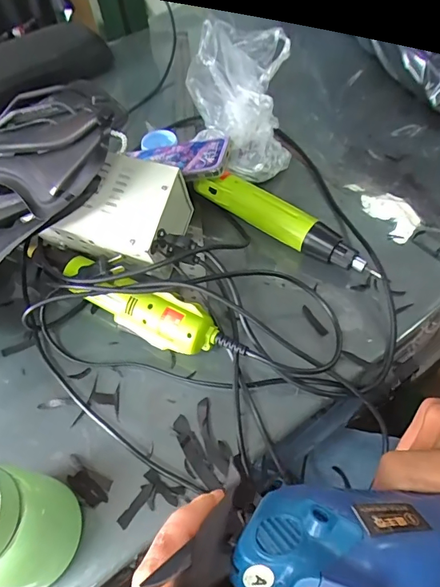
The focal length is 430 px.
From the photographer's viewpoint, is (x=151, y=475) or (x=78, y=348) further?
(x=78, y=348)

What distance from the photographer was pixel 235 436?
0.372 m

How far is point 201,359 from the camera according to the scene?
0.445 metres

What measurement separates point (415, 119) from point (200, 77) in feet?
1.083

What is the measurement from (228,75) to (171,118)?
187 mm

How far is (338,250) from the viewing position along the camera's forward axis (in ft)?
1.486

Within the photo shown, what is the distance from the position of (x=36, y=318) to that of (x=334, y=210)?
36.4 cm

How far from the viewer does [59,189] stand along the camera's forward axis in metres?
0.390

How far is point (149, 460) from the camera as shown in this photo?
362 millimetres

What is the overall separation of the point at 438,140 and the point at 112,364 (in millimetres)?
558

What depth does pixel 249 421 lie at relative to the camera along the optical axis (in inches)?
15.11

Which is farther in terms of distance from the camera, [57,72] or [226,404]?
[57,72]

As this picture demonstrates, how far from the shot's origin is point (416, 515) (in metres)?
0.165

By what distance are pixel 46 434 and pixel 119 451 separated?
74 millimetres

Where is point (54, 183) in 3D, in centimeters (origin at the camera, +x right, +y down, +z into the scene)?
(-15.2, -10.0, 39.1)

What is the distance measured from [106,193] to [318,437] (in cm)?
33.0

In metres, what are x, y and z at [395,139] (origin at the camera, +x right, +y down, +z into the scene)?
(0.277, -0.243, 0.673)

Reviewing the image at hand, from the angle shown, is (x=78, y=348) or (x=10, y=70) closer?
(x=78, y=348)

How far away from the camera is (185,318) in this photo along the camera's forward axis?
15.88 inches

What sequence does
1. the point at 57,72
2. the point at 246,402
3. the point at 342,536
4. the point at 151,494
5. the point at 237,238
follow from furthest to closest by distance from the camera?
1. the point at 57,72
2. the point at 237,238
3. the point at 246,402
4. the point at 151,494
5. the point at 342,536

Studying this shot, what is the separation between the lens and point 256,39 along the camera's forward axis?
0.593 meters

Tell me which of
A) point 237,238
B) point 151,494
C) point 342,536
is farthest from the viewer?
point 237,238

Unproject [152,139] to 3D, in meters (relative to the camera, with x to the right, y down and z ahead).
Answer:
(-0.096, -0.216, 0.602)
